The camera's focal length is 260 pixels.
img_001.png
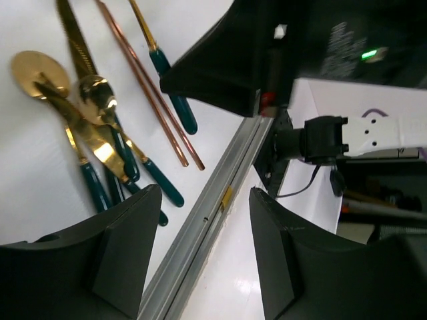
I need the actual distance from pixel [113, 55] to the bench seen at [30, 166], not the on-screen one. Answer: 14 centimeters
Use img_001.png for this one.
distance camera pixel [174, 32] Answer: 34 centimeters
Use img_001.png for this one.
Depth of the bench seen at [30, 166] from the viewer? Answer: 21 centimeters
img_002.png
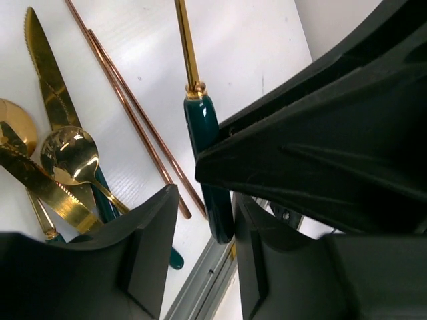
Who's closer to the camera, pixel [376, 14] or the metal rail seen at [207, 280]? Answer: pixel [376, 14]
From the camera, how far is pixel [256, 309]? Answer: 8 centimeters
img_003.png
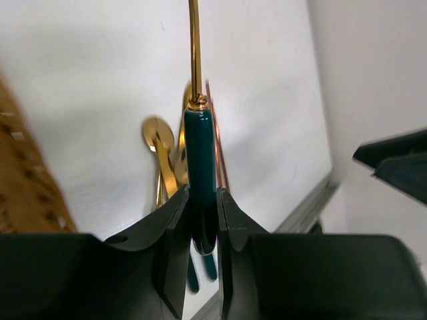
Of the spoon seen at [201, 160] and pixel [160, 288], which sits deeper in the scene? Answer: the spoon seen at [201, 160]
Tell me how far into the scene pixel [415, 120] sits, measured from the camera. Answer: 60 centimeters
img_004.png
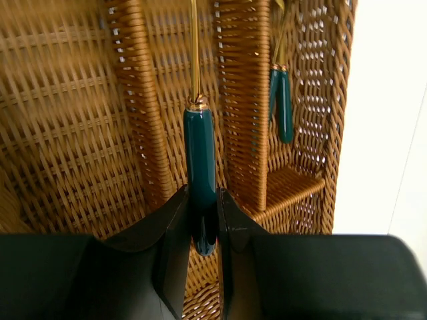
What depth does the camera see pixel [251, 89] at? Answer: 20 centimeters
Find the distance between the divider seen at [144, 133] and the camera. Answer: 17 centimeters
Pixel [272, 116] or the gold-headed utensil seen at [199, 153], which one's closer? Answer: the gold-headed utensil seen at [199, 153]
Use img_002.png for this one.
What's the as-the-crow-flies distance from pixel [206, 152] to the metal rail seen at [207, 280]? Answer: 27 centimeters
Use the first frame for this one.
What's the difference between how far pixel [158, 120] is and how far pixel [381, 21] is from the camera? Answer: 18 centimeters
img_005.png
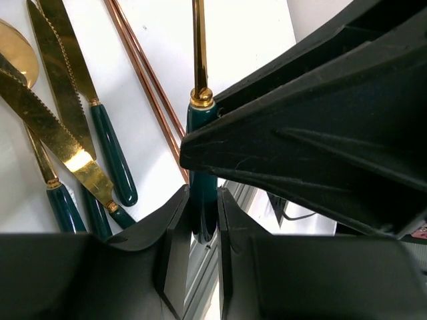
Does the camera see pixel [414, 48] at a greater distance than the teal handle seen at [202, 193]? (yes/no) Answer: no
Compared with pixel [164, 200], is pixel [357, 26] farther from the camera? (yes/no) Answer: no
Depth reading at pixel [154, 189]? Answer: 24 centimeters
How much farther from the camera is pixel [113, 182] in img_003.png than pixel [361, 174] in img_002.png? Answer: 17 centimeters
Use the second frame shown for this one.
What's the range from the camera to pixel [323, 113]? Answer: 8 centimeters
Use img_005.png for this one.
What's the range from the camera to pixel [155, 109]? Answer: 24 centimeters
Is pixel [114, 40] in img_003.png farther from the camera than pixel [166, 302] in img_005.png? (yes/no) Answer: yes
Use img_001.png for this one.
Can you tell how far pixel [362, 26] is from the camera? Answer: 14 centimeters
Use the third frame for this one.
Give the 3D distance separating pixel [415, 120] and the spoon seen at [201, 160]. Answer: 69 centimeters
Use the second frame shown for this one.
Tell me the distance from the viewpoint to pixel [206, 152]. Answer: 10 centimeters
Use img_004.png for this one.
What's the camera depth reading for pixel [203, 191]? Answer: 12 centimeters
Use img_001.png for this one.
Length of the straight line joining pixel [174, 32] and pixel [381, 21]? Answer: 27 centimeters
